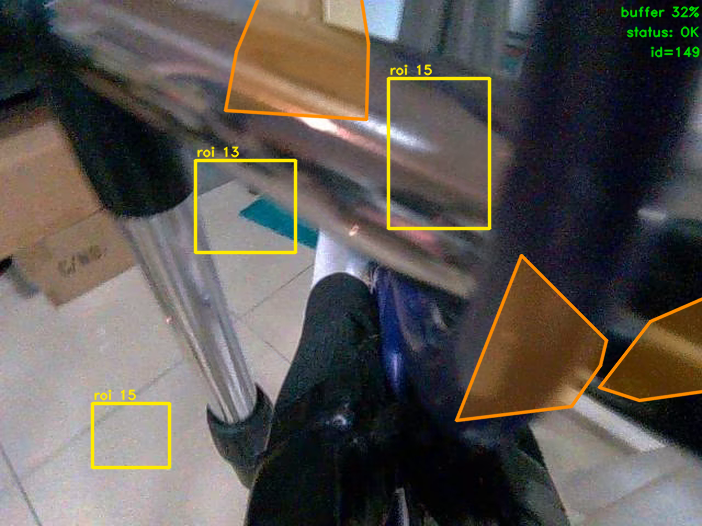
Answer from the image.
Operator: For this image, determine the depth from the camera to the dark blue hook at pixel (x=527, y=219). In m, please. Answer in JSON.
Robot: {"result_m": 0.062}
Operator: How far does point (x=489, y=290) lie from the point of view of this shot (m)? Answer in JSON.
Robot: {"result_m": 0.064}
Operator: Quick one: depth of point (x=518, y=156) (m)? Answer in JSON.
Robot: {"result_m": 0.062}
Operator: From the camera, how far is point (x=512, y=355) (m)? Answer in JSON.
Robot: {"result_m": 0.064}
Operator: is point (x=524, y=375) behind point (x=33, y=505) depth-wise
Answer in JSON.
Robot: {"result": false}
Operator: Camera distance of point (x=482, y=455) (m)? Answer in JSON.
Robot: {"result_m": 0.065}
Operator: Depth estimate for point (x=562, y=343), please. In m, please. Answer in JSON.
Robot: {"result_m": 0.062}
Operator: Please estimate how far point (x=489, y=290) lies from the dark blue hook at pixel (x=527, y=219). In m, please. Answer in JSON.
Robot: {"result_m": 0.011}
